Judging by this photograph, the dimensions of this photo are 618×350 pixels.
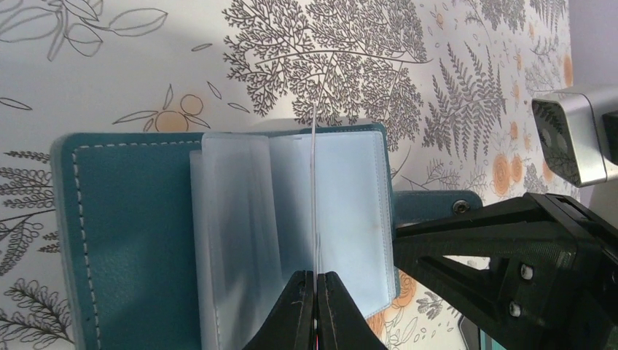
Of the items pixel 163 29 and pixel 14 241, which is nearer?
pixel 14 241

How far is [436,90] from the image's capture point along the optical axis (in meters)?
0.230

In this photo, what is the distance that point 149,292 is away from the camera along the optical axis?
94mm

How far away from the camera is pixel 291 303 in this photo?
7.1cm

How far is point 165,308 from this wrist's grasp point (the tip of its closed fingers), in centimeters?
4.8

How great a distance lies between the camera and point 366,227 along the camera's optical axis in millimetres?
163

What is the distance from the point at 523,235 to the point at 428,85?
0.397 feet

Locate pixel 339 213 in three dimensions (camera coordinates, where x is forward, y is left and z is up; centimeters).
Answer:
(15.1, -1.4, -1.9)

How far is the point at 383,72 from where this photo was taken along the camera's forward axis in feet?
0.631

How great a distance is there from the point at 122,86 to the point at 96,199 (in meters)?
0.043

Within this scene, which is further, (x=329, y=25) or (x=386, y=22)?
(x=386, y=22)

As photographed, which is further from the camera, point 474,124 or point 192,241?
point 474,124

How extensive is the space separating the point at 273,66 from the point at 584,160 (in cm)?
14.6

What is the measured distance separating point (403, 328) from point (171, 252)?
0.163 m

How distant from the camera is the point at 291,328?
0.062 m

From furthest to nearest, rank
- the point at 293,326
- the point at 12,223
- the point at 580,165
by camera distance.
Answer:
the point at 580,165 → the point at 12,223 → the point at 293,326

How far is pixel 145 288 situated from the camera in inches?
3.67

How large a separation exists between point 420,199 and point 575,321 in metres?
0.087

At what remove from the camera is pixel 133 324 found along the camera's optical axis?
92 mm

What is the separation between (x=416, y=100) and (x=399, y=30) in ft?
0.153

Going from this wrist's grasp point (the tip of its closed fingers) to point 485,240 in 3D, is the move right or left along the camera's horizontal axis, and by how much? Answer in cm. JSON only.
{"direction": "right", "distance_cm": 8.3}

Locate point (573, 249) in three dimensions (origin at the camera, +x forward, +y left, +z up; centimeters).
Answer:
(13.2, -11.2, -3.2)

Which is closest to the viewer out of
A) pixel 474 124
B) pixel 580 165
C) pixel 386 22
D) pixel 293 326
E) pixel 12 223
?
pixel 293 326

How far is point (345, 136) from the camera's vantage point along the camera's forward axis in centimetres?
15.3

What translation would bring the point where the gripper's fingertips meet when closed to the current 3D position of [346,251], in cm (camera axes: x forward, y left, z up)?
(5.9, -1.6, -0.3)

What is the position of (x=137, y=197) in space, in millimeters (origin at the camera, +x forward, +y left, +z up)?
(90, 49, -7)

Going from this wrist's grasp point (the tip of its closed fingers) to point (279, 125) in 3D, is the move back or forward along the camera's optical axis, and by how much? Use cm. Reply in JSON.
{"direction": "forward", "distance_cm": 4.9}
